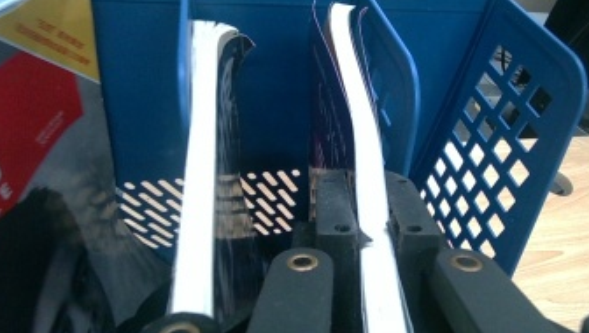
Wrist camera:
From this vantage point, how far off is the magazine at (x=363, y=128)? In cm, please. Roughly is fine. 10 cm.
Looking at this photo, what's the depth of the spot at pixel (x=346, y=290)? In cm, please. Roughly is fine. 8 cm.
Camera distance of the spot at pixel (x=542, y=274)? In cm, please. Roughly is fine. 40 cm.
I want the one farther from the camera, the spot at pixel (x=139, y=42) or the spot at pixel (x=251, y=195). The spot at pixel (x=251, y=195).
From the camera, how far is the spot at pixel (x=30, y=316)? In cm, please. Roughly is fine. 17 cm.
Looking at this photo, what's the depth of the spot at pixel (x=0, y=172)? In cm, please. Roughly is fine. 15 cm.
